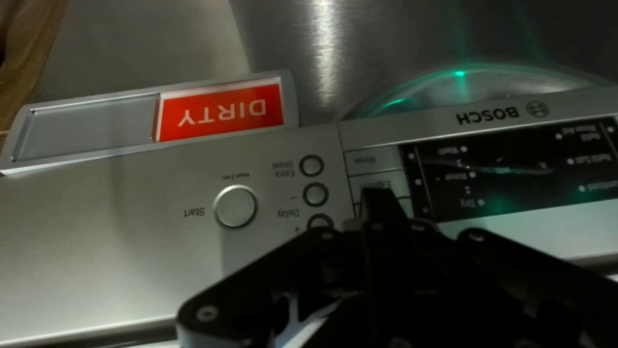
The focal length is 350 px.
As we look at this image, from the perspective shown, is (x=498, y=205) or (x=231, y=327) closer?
(x=231, y=327)

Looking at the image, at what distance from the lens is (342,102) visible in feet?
0.749

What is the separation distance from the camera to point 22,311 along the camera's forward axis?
0.551ft

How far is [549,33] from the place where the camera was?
0.253 meters

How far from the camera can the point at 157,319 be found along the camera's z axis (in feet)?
0.530

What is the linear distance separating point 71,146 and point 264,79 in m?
0.123

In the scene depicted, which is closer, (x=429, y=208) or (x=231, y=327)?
(x=231, y=327)

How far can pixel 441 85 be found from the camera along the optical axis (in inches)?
9.13

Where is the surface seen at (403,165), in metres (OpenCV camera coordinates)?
(0.048, -0.005, 0.186)

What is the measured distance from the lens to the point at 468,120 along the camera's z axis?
195 millimetres

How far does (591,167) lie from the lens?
0.183 meters

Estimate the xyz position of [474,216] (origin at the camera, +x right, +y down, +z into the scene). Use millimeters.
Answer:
(80, 20, 174)

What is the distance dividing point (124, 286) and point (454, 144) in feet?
0.592

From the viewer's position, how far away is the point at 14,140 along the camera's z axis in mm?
210

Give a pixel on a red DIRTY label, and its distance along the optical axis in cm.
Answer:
[222,109], 22.1 cm

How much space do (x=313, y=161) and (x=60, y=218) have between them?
5.37 inches

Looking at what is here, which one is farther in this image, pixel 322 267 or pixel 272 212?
pixel 272 212

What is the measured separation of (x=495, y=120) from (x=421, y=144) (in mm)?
44

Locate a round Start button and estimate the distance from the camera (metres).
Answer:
(236,207), 0.181 metres
